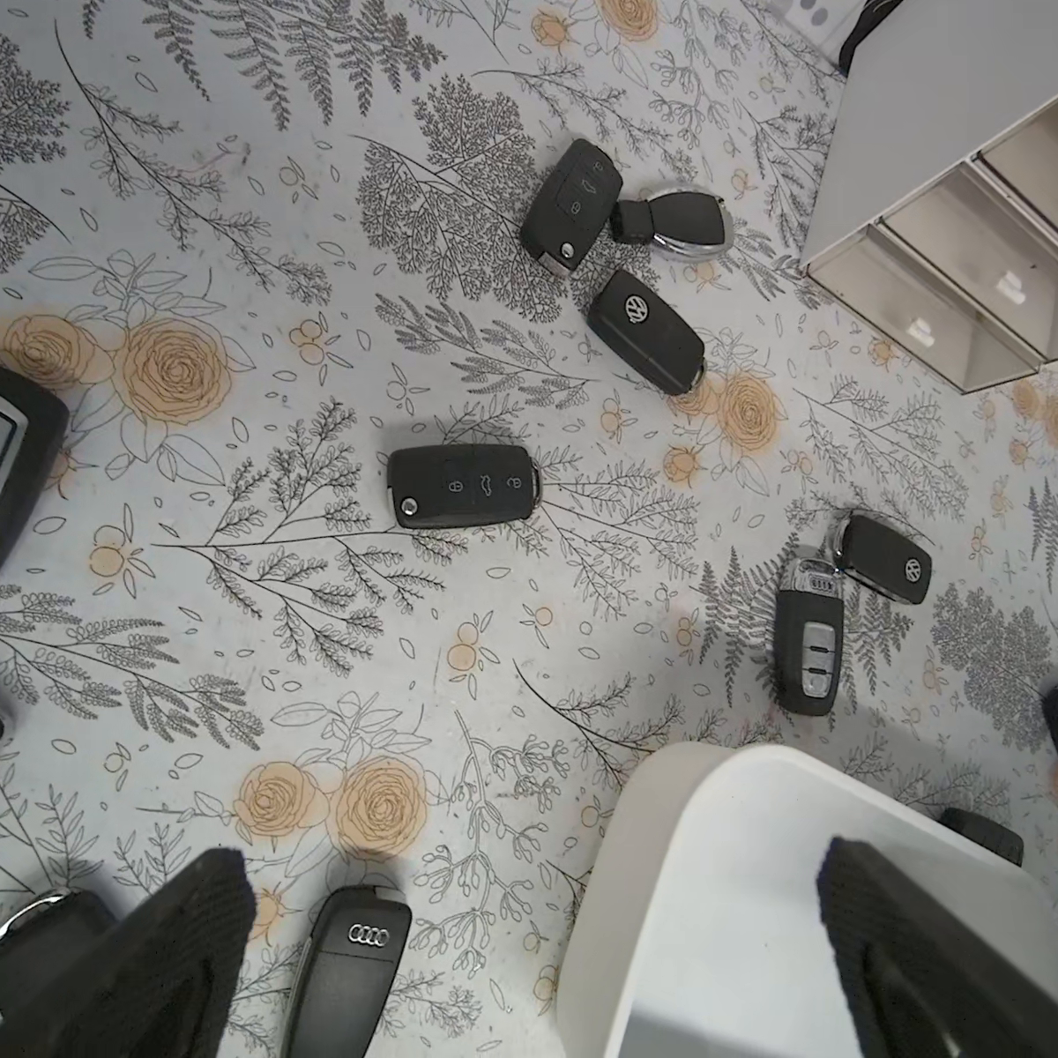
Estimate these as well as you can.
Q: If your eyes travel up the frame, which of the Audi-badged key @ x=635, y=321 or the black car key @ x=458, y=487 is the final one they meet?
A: the Audi-badged key
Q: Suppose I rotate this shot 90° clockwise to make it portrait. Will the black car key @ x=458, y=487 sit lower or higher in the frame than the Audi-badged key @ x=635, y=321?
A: higher
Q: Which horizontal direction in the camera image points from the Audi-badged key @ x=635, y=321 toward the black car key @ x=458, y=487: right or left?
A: left
